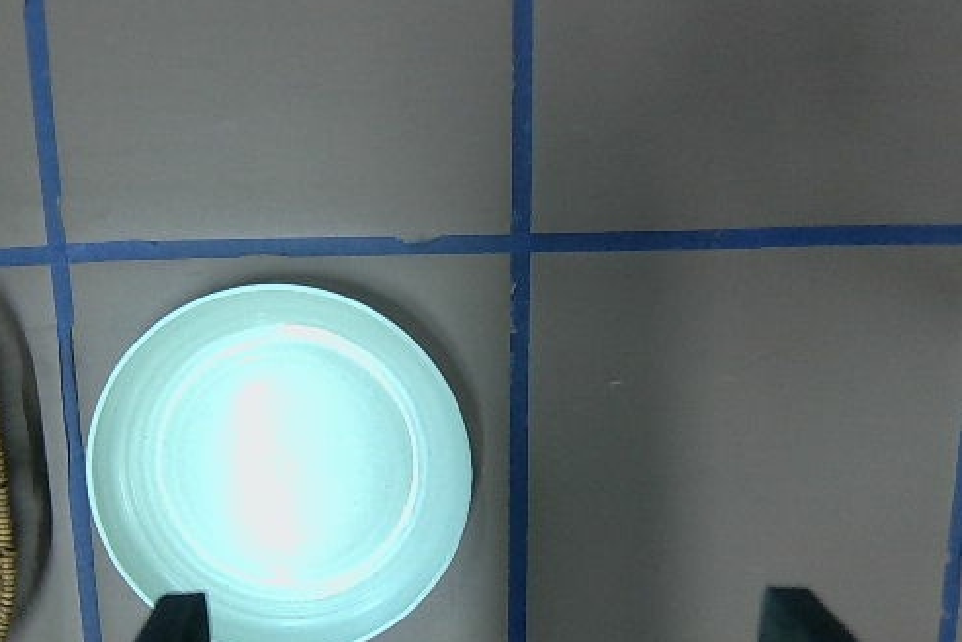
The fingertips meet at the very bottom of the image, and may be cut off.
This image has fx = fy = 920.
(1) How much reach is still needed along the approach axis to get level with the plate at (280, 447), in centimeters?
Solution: 31.6 centimeters
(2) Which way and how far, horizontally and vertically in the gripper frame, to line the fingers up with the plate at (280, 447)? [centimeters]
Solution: left: 9.1 centimeters, then down: 5.5 centimeters
